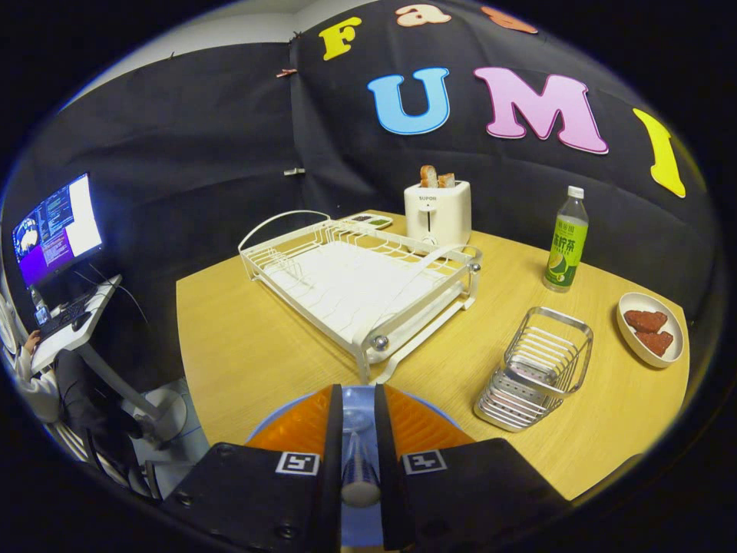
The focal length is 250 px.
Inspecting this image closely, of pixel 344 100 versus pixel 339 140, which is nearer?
pixel 344 100

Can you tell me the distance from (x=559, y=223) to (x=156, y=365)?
158.6cm

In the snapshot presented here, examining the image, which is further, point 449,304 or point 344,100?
point 344,100

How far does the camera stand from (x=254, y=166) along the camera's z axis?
2.972ft

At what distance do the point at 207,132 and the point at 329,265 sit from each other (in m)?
0.880

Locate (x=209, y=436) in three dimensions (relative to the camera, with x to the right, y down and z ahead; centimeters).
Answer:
(-18.3, 21.1, 18.7)

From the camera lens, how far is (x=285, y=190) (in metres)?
1.046

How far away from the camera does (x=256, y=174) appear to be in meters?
0.925

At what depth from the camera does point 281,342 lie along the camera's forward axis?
34.7cm

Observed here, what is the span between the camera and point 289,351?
0.327 m

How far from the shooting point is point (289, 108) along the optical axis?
0.875 m

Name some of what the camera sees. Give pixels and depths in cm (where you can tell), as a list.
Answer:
- wooden desk (231,346): 34.0 cm
- white dish rack (361,280): 47.3 cm
- slim spoon (358,461)
- person (35,376)
- lit monitor (56,229)
- green bottle (567,242): 32.5 cm

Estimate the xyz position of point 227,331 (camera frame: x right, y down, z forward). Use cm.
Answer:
(-24.1, 10.6, 37.4)

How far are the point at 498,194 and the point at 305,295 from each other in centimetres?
59.9

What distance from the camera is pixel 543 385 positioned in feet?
0.464

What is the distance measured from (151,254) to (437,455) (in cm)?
112.6

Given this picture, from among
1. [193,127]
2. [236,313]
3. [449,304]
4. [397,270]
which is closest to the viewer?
[449,304]

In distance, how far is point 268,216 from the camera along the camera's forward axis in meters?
1.040
